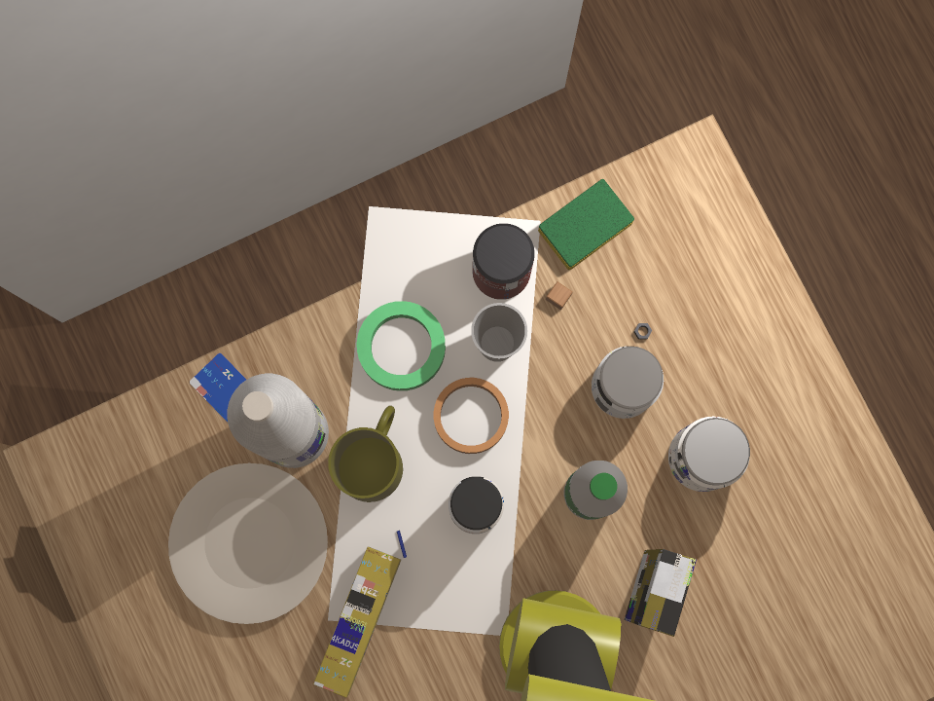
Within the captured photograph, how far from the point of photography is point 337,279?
8.384 ft

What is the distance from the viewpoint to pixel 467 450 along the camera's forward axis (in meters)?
1.72

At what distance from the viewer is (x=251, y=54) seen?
1.81m

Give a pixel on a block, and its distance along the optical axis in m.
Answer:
[558, 295], 1.750 m

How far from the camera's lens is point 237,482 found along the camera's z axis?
1727 mm

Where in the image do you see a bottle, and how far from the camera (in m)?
(595, 490), 1.565 m

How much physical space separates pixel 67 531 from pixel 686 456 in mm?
762

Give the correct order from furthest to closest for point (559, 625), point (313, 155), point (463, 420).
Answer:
point (313, 155)
point (463, 420)
point (559, 625)

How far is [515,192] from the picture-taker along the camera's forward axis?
2.58 m

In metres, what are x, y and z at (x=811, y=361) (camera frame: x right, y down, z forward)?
(0.434, 0.014, 1.762)

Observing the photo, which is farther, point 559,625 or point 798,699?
point 798,699

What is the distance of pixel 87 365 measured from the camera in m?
2.53

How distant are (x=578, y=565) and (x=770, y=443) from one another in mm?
284

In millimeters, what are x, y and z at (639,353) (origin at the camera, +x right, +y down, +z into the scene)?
(206, 4, 1666)

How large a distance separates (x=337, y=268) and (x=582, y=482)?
3.512 ft

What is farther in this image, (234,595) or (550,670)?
(234,595)

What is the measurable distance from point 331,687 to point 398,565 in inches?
6.47

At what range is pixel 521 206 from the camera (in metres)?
1.79

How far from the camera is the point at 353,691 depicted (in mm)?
1702
